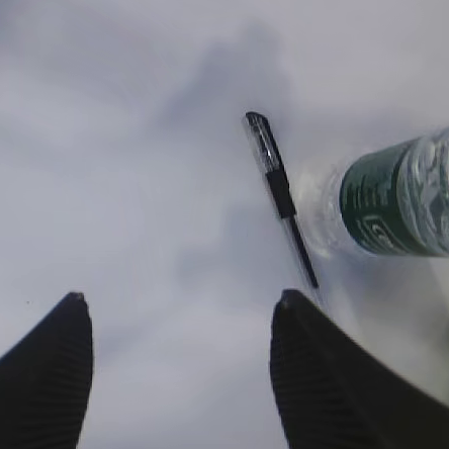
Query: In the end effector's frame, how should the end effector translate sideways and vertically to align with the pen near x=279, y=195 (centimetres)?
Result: right: 6.6 centimetres, down: 5.3 centimetres
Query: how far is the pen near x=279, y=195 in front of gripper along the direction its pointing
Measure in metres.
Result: about 0.184 metres
